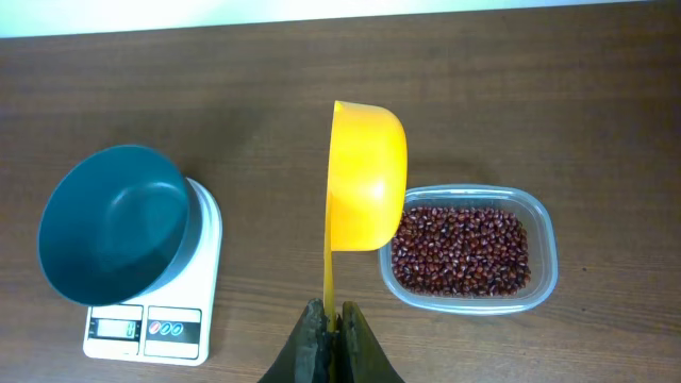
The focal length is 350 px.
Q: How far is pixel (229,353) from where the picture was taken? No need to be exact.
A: 0.40 metres
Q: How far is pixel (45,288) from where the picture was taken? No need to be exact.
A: 0.45 metres
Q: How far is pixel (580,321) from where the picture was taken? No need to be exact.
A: 0.36 metres
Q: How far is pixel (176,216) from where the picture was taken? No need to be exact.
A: 0.41 metres
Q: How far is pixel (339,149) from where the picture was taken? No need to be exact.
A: 0.11 metres
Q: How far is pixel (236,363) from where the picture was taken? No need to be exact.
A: 0.39 metres
